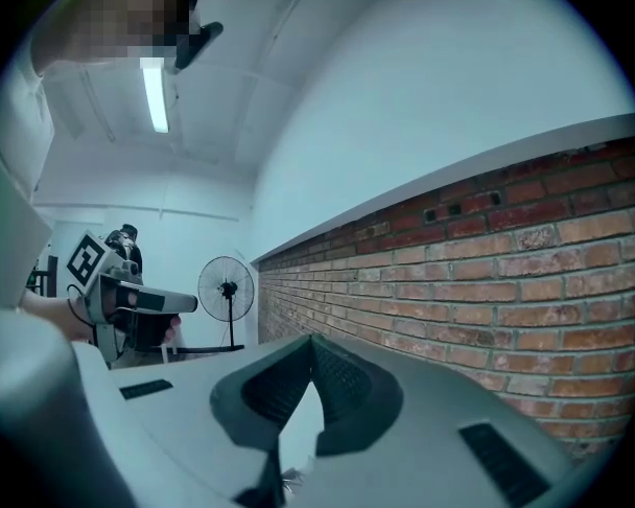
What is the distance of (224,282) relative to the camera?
1.71m

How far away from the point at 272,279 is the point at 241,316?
68.8 cm

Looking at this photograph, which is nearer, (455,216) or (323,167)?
(455,216)

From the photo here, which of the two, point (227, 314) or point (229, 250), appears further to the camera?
point (229, 250)

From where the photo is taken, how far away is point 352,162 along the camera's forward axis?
53.4cm

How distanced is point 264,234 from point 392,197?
4.275 ft

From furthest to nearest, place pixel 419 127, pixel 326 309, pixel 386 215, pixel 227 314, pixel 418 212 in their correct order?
pixel 227 314, pixel 326 309, pixel 386 215, pixel 418 212, pixel 419 127

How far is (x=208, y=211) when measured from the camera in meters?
2.05

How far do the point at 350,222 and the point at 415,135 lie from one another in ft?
1.46

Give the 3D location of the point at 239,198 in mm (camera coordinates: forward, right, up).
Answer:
(2343, -1268, 917)

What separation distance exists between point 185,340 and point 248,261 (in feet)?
4.88

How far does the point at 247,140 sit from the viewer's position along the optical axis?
185.7 cm

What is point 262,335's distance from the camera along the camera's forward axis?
189.5 cm

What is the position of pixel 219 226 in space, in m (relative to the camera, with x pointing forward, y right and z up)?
(2.133, -1.469, 0.420)

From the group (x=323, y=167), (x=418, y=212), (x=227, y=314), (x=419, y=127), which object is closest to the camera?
(x=419, y=127)

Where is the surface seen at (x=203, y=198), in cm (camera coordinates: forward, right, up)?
(201.6, -173.8, 85.6)

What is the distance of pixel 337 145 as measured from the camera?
617 millimetres

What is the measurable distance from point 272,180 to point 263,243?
0.66 meters

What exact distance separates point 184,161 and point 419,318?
3312 mm

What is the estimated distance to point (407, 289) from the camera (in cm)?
46.5

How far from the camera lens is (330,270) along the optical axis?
0.82 meters

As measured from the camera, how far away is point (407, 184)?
1.185 feet

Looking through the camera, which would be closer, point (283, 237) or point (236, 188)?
point (283, 237)
